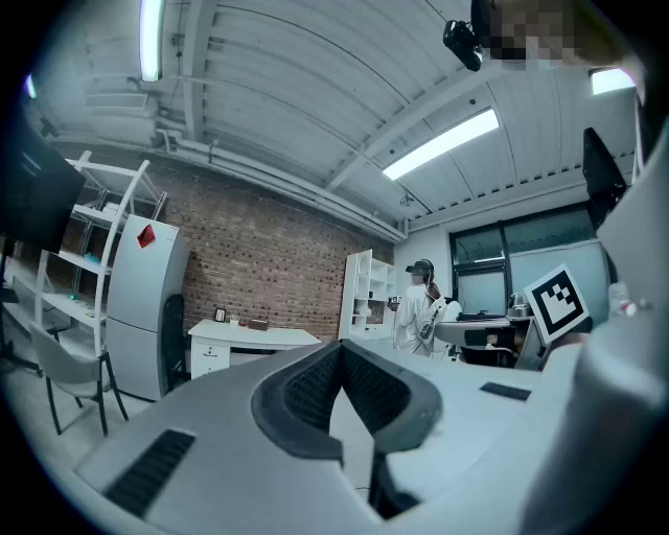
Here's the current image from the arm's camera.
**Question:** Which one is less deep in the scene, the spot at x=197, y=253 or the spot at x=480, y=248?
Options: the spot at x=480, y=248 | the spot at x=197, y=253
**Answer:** the spot at x=197, y=253

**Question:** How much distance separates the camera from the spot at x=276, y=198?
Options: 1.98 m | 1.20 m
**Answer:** 1.98 m

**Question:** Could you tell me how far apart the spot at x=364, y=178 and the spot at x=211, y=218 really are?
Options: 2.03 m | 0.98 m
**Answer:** 2.03 m

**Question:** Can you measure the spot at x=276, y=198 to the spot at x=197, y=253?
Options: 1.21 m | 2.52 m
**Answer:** 1.21 m

